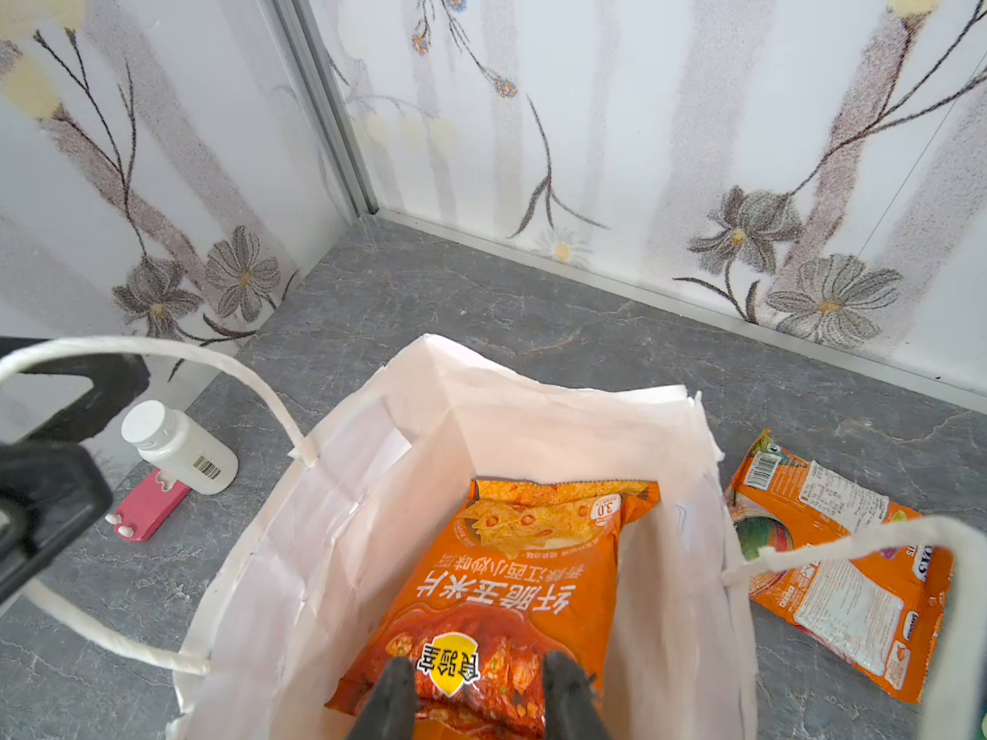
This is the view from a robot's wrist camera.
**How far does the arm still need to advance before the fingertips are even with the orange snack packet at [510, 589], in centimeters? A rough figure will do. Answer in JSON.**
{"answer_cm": 11}

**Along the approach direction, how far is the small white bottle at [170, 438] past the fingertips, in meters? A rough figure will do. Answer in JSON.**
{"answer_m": 0.31}

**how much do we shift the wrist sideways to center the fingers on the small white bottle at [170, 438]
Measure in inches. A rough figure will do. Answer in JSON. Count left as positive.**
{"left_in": 10}

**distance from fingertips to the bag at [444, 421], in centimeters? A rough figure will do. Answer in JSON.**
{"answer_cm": 17}

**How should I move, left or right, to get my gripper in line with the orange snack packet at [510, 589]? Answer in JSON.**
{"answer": "right"}

